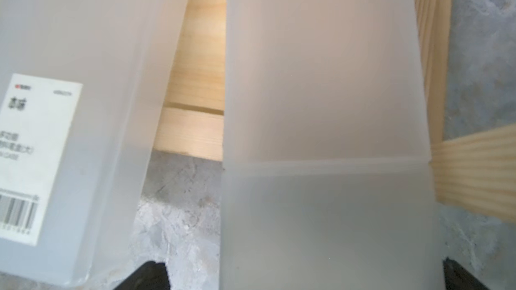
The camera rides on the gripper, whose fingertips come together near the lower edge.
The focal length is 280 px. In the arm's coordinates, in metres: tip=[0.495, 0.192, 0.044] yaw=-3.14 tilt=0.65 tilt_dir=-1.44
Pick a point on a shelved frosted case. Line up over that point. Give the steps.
Shelved frosted case: pixel (342, 25)
Where the gripper would land: (295, 277)
Error right in the picture ~ 0.018 m
Error up in the picture ~ 0.085 m
Picture right, in the arm's axes = (cos(yaw), sin(yaw)) = (cos(-3.14), sin(-3.14)) = (-1.000, -0.002)
Picture up, in the arm's axes = (-sin(yaw), cos(yaw)) = (0.002, -1.000)
Move = error right * picture right + error up * picture up = 0.018 * (-1.000, -0.002) + 0.085 * (0.002, -1.000) = (-0.018, -0.085) m
Goal = tip + move = (0.495, 0.192) + (-0.018, -0.085) = (0.477, 0.107) m
Distance to move = sqrt((-0.018)**2 + (-0.085)**2) = 0.087 m
Already lined up (within 0.02 m)? 0.087 >= 0.02, so no
